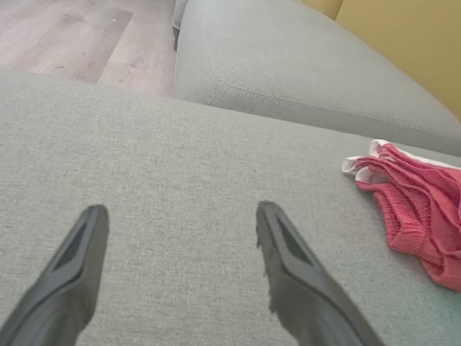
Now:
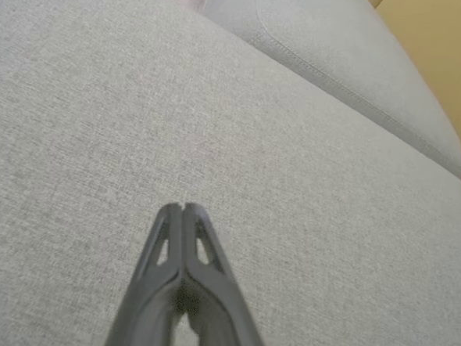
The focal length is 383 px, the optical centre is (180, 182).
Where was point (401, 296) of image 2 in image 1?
[389, 309]
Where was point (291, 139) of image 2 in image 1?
[244, 186]
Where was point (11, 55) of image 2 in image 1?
out of view
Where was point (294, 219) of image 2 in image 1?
[255, 266]
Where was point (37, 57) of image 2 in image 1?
out of view
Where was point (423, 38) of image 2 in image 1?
[388, 30]
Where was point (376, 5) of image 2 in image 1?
[334, 17]
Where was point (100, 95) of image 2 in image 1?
[46, 210]
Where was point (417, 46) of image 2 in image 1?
[385, 39]
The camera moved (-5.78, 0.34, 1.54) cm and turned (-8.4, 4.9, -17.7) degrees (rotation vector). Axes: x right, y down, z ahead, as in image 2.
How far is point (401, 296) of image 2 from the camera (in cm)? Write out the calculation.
Same point in image 1: (389, 309)
Lens distortion: small
With the camera's turn undone = (389, 309) rotated by (8.4, -4.9, 17.7) degrees = (305, 294)
Shift in x = 305 − 401 = -96 px
Pixels from centre = 305 − 180 = 125 px
Depth = (focal length × move right − pixels from centre × move ahead) / shift = (383 × (-5.78) − 125 × 1.54) / (-96) = (-2213.74 − 192.5) / (-96) = -2406.24 / (-96) = 25.1 cm
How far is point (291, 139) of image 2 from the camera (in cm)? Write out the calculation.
Same point in image 1: (244, 186)
Lens distortion: small
With the camera's turn undone = (244, 186) rotated by (8.4, -4.9, 17.7) degrees = (216, 145)
Shift in x = 216 − 291 = -75 px
Pixels from centre = 216 − 180 = 36 px
Depth = (focal length × move right − pixels from centre × move ahead) / shift = (383 × (-5.78) − 36 × 1.54) / (-75) = (-2213.74 − 55.44) / (-75) = -2269.18 / (-75) = 30.3 cm
